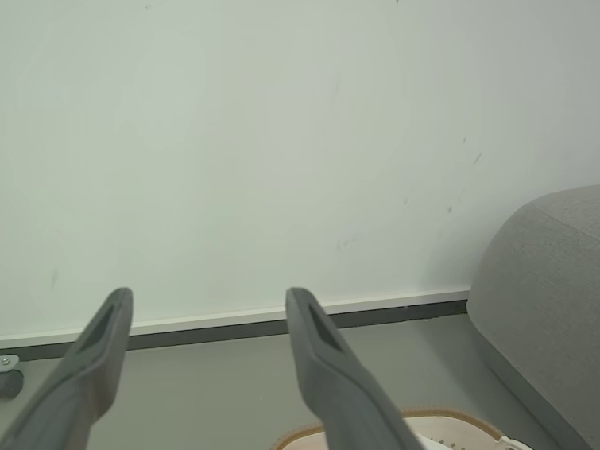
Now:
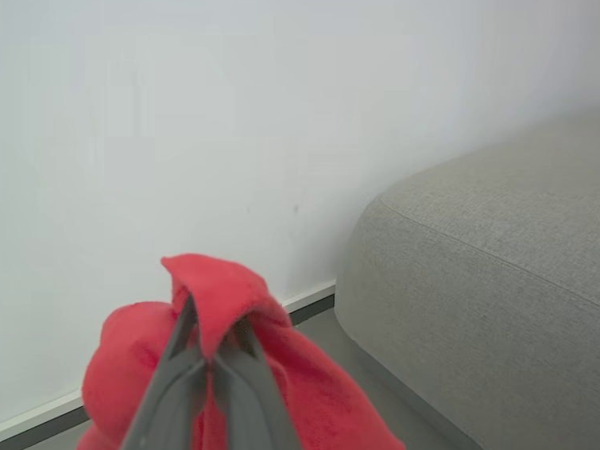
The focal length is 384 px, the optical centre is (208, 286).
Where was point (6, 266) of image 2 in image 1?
[210, 206]
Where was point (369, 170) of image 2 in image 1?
[533, 183]
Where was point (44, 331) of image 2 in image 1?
[221, 261]
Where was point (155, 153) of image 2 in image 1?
[335, 139]
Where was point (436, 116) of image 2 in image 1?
out of view
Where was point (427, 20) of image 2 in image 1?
out of view
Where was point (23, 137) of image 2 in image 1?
[246, 115]
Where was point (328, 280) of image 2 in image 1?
[469, 282]
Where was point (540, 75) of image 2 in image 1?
out of view
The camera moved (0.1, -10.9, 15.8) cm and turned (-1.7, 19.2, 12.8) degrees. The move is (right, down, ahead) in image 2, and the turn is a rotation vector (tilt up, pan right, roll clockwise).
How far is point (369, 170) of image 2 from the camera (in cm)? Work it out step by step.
Match in image 1: (533, 183)
Lens distortion: too large to triangulate
Depth by eye ≈ 66.3 cm
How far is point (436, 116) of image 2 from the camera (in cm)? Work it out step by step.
Match in image 1: out of view, so can't triangulate
Depth by eye ≈ 67.2 cm
